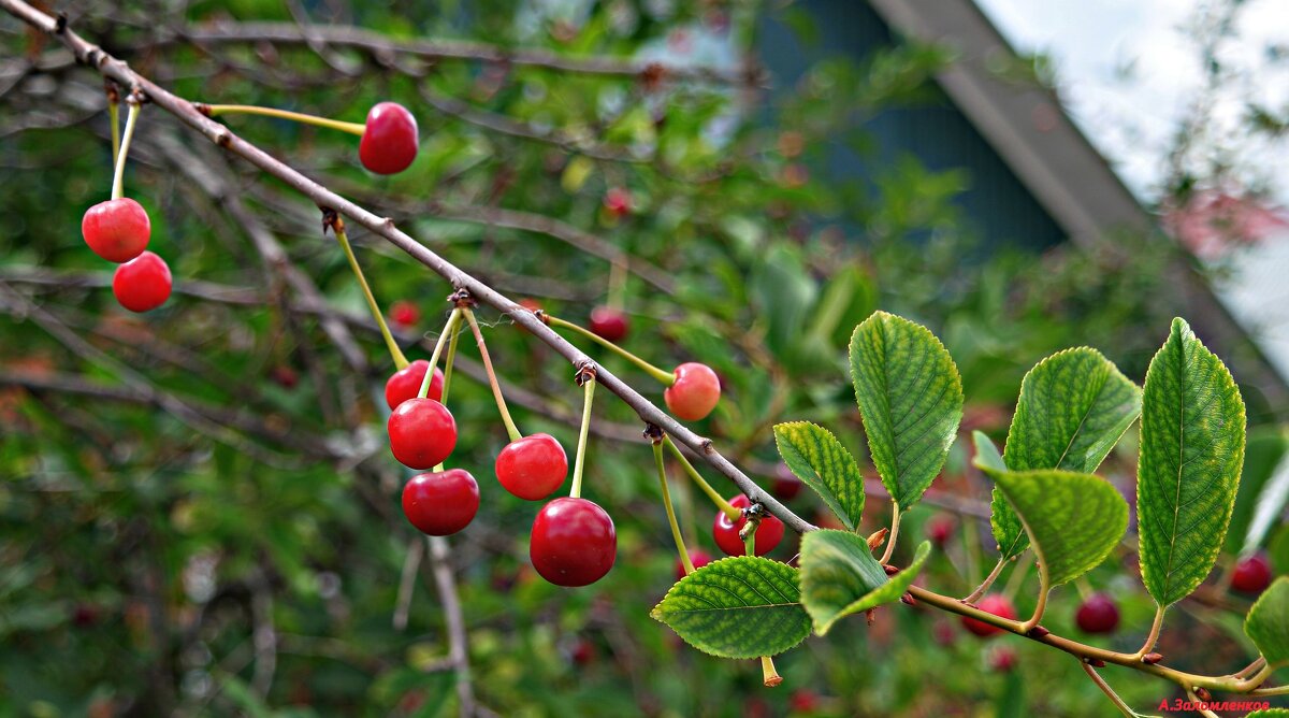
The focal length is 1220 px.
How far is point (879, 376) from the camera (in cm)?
23.4
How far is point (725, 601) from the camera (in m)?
0.21
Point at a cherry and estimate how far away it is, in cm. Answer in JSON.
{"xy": [573, 542], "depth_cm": 21.9}
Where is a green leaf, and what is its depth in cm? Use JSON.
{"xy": [1186, 464], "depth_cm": 22.0}
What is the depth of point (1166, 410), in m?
0.22
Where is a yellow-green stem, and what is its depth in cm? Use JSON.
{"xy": [285, 116], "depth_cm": 24.9}
